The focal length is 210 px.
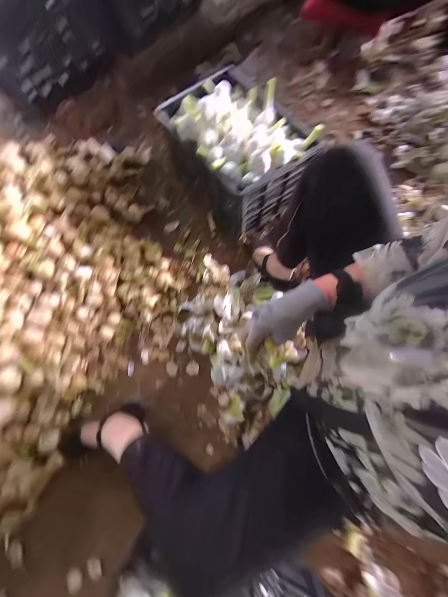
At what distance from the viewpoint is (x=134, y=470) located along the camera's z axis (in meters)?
0.426

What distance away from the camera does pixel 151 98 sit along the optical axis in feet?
3.310

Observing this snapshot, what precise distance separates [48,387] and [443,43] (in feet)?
5.733

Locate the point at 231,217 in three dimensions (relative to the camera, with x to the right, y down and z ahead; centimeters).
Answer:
(2.8, -30.4, 80.9)

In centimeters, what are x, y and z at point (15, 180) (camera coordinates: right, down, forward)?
(-60.6, -34.2, 62.3)

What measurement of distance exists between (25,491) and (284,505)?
62.6cm

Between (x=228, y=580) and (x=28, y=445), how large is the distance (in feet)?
1.752

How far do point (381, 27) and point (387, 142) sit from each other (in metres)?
0.347

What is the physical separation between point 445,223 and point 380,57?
0.972m

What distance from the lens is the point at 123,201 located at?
0.811 metres

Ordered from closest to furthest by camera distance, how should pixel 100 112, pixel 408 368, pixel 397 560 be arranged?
1. pixel 408 368
2. pixel 397 560
3. pixel 100 112

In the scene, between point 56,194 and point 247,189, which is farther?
point 56,194

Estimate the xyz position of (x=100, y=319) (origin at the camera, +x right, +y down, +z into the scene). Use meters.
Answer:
(-0.379, 0.064, 0.660)

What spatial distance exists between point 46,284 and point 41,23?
2.479 ft

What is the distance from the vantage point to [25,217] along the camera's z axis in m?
0.597

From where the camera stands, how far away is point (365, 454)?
0.910 feet

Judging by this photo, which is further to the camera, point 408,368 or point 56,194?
point 56,194

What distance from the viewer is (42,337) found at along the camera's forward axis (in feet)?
1.842

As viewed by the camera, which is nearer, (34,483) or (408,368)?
(408,368)

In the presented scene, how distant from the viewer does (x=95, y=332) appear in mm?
647

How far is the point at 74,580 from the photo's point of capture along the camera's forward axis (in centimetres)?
52.4

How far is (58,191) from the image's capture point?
68.1 centimetres

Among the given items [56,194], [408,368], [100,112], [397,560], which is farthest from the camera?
[100,112]
